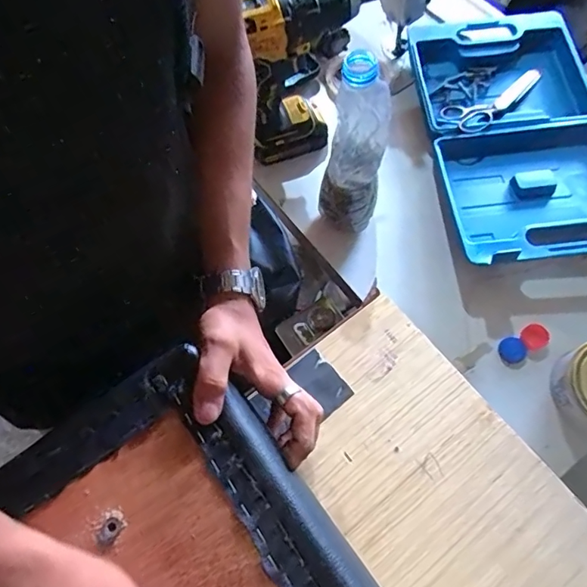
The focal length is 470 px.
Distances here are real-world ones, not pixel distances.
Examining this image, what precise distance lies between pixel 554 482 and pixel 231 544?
303 mm

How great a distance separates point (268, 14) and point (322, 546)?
0.50m

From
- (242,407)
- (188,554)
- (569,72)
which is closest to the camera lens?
(188,554)

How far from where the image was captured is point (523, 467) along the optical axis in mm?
441

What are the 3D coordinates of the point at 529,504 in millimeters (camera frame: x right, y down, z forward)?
(211, 188, 428)

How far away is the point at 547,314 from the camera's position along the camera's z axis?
595mm

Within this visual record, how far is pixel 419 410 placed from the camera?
0.47m

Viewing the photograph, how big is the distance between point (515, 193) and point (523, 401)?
28.1 cm

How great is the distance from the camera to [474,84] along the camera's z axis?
731 millimetres

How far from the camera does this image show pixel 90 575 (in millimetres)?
269

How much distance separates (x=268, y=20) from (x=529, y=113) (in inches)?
16.88

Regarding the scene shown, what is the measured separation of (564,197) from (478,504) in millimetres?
433

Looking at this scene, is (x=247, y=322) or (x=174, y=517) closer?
(x=174, y=517)

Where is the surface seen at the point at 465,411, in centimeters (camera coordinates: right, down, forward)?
(16.8, 11.5, 46.4)

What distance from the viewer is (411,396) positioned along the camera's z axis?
0.47 m

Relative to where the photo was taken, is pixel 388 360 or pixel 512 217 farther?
pixel 512 217

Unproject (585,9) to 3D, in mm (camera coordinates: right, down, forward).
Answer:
(631, -615, 1015)

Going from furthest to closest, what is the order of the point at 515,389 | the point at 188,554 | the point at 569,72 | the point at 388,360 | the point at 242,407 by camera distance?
the point at 569,72 > the point at 515,389 > the point at 388,360 > the point at 242,407 > the point at 188,554

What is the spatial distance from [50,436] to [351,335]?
29.1 cm

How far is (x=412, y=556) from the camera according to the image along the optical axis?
1.389 ft

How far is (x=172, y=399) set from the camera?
357 mm

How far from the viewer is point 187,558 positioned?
32.0 centimetres

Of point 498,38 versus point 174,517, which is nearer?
point 174,517
